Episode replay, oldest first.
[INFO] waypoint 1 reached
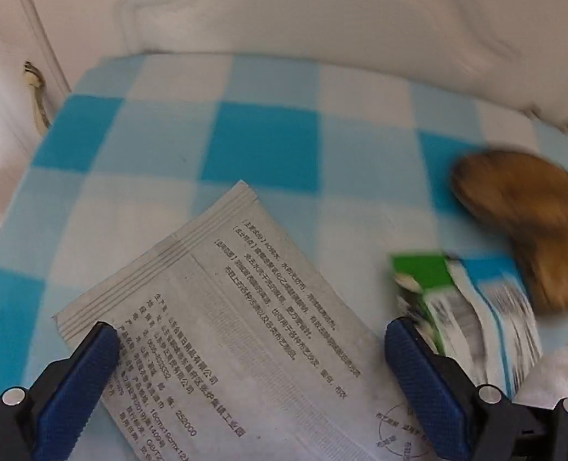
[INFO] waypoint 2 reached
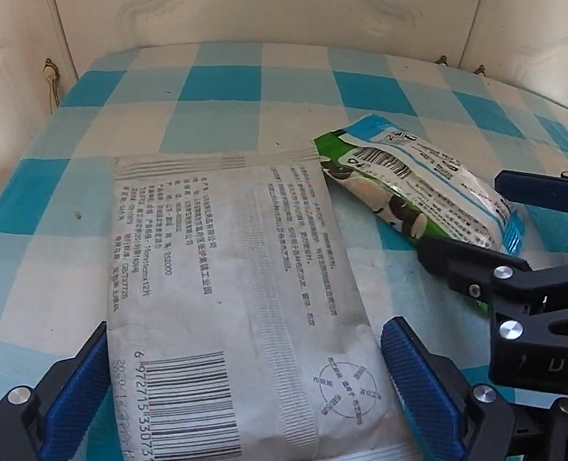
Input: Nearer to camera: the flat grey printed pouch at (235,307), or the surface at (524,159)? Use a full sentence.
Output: In the depth comparison of the flat grey printed pouch at (235,307) and the surface at (524,159), the closer one is the flat grey printed pouch at (235,307).
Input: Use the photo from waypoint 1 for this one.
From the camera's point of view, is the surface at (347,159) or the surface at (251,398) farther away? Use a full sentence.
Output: Of the surface at (251,398) and the surface at (347,159), the one sitting further away is the surface at (347,159).
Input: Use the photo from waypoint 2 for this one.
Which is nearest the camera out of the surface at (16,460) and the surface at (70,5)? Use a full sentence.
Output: The surface at (16,460) and the surface at (70,5) differ in depth, and the closer of them is the surface at (16,460).
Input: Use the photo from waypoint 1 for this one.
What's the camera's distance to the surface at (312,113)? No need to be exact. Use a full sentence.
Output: The camera's distance to the surface at (312,113) comes out to 18 cm.
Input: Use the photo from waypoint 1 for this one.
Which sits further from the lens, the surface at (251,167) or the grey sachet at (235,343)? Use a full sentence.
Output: Comparing how far the grey sachet at (235,343) and the surface at (251,167) are from the camera, the farther is the surface at (251,167).
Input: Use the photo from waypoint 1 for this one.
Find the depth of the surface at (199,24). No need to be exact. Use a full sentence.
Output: The camera's distance to the surface at (199,24) comes out to 17 cm.
